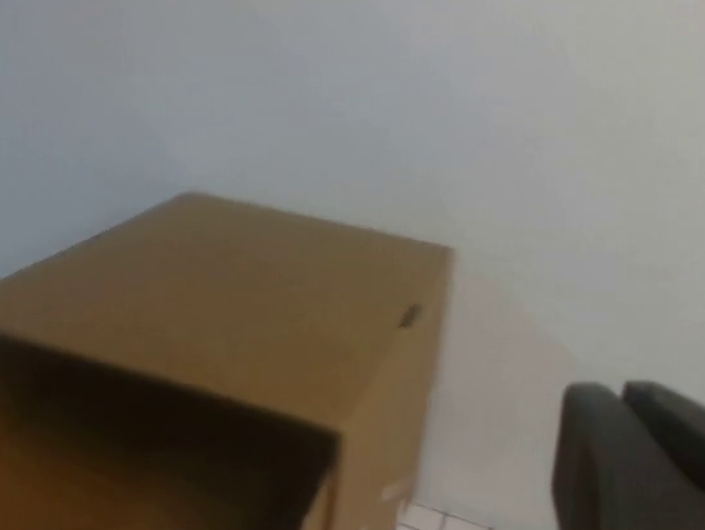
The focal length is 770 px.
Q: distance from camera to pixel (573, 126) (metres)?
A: Somewhere near 0.617 metres.
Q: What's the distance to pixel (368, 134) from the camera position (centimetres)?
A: Estimated at 67.3 centimetres.
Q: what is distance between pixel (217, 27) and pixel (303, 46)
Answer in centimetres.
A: My estimate is 8.1 centimetres.
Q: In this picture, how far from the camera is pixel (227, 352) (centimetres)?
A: Around 49.1 centimetres.
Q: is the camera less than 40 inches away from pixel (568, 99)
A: Yep
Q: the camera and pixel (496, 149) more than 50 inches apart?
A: Nope
